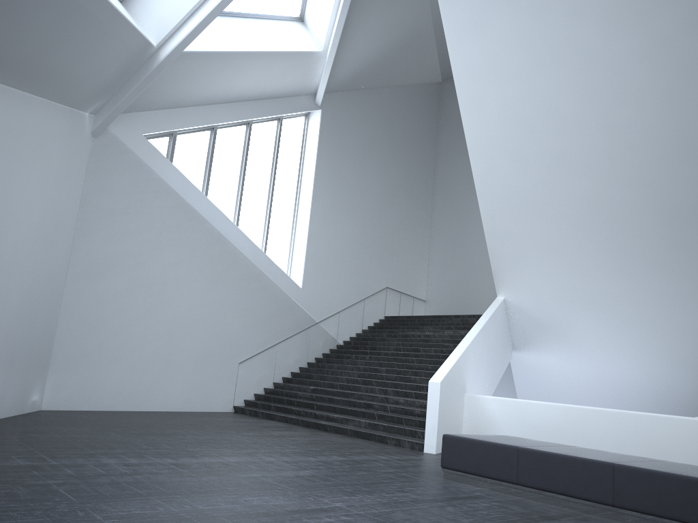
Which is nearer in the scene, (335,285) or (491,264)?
(491,264)

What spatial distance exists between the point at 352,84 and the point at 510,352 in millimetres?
10216

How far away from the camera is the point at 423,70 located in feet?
78.8

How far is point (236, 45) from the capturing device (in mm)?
13764

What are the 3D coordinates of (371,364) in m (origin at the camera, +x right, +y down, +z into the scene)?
(0.64, 2.90, 16.98)

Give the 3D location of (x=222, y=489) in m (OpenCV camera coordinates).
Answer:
(-1.22, 2.21, 5.83)

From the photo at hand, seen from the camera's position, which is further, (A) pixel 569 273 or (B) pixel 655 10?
(A) pixel 569 273

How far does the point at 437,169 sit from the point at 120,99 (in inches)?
664

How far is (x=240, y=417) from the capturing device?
46.9ft

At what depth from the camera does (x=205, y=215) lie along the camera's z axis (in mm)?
15191

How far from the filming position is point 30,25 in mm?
7682

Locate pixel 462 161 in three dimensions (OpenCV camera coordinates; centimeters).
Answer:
(481, -426, 2560)

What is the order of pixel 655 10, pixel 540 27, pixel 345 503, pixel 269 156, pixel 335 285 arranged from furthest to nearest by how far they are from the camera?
pixel 335 285
pixel 269 156
pixel 540 27
pixel 655 10
pixel 345 503

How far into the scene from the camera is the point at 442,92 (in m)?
27.4

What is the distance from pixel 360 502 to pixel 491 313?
32.3 feet

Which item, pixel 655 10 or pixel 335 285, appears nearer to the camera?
pixel 655 10

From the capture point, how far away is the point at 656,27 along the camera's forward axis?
8.92 m

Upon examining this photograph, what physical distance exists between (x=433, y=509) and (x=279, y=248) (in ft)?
43.7

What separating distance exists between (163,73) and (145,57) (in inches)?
41.7

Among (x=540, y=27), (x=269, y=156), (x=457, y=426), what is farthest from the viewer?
(x=269, y=156)

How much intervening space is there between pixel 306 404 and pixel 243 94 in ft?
26.9

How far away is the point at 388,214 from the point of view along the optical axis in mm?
23055

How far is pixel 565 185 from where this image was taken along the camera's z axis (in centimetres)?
1221
